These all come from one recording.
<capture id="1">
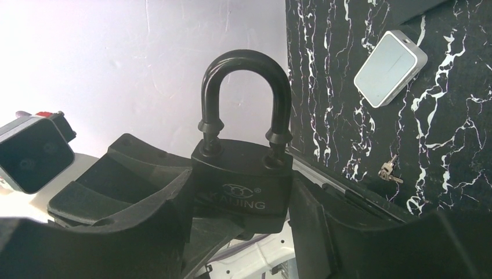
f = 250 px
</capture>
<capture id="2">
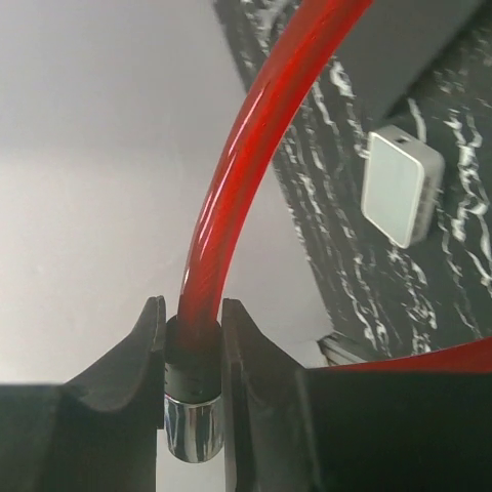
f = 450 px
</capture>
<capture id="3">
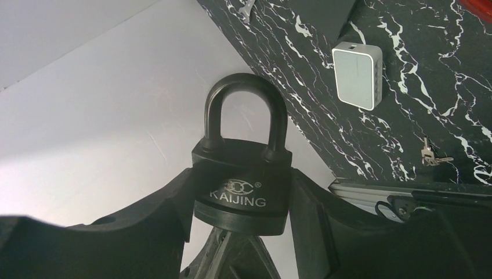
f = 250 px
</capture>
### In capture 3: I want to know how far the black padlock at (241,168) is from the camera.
Roughly 128 mm

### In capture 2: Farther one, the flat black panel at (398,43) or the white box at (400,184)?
The white box

